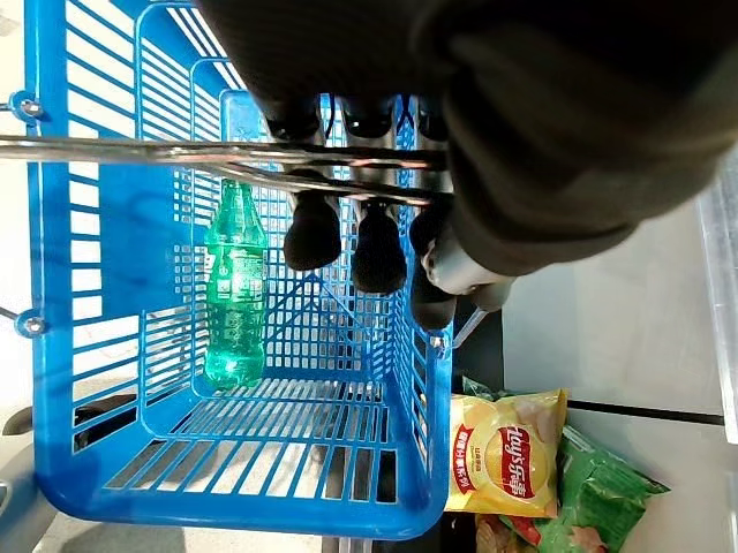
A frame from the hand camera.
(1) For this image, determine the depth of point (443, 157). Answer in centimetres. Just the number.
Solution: 10.7
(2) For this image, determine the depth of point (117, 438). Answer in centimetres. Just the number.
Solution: 25.6
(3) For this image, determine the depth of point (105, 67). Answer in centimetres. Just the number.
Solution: 24.9
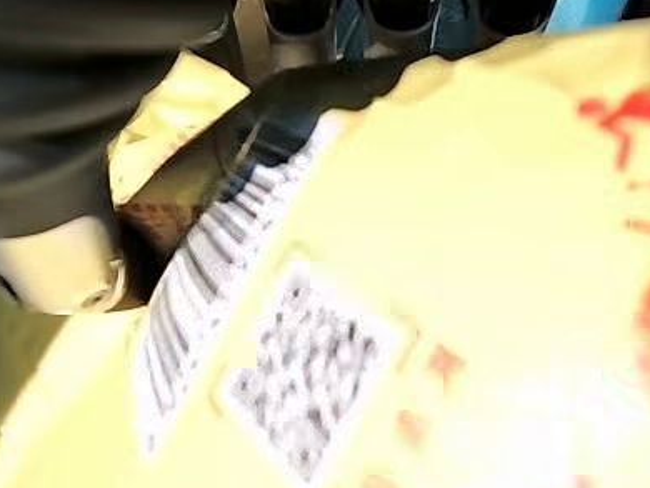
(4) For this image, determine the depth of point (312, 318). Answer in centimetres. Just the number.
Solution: 6.5
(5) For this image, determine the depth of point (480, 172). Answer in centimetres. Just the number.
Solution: 6.1
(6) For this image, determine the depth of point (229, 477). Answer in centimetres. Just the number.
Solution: 6.5
